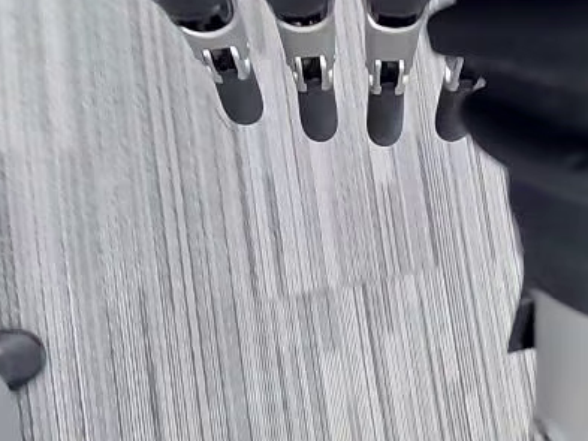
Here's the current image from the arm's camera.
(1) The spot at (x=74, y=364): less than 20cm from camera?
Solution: Nope.
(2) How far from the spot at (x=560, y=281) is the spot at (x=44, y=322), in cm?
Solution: 55.9cm.
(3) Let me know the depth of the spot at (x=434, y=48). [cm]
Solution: 6.1cm.
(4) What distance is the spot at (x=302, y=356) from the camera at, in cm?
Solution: 62.4cm.
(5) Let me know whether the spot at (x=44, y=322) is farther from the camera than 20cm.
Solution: Yep.
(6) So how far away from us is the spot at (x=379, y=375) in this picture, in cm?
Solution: 66.5cm.
